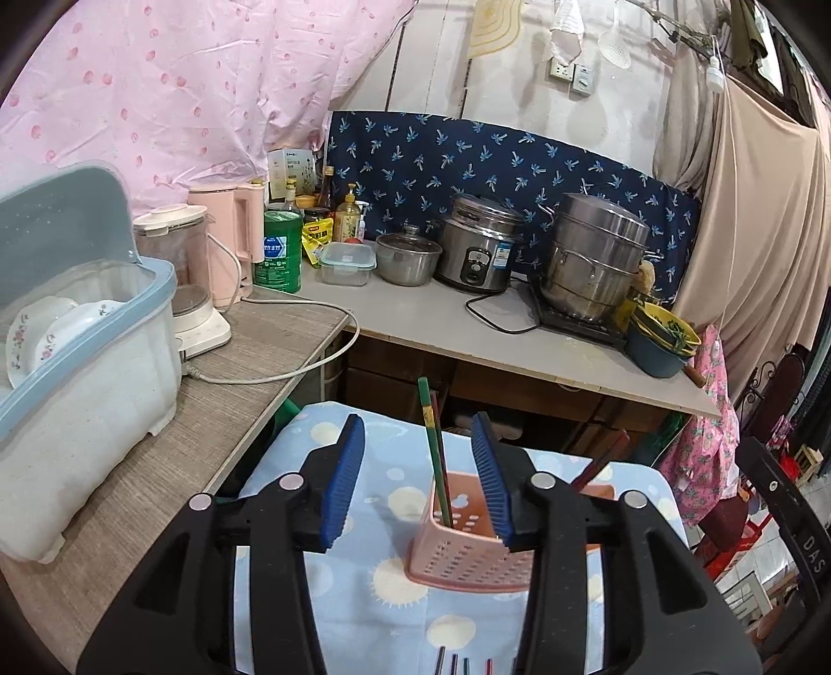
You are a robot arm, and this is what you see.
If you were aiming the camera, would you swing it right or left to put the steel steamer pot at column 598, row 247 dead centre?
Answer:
right
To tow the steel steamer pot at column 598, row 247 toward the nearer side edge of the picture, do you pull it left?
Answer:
no
